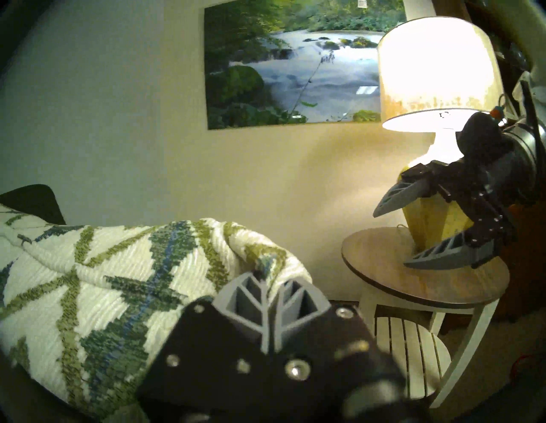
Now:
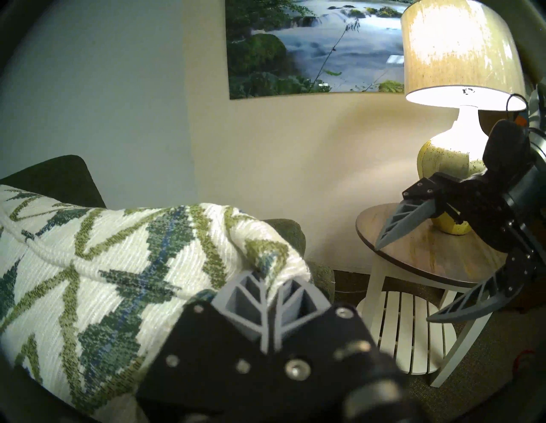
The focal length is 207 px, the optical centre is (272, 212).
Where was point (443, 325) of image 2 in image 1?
[435, 346]
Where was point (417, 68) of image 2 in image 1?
[395, 95]
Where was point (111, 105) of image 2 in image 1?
[86, 133]
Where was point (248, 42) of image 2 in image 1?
[226, 73]
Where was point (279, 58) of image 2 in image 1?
[256, 90]
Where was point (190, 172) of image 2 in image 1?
[167, 203]
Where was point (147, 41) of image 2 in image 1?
[125, 69]
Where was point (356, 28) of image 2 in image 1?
[331, 60]
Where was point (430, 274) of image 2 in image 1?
[422, 299]
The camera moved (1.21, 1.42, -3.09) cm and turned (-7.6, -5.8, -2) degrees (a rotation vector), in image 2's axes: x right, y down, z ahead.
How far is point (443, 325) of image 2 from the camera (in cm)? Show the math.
Match in image 1: (435, 346)
Lens distortion: too large to triangulate
Depth ≈ 81.5 cm
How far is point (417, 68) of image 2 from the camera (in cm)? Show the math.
Match in image 1: (395, 95)
Lens distortion: too large to triangulate
Depth ≈ 51.0 cm
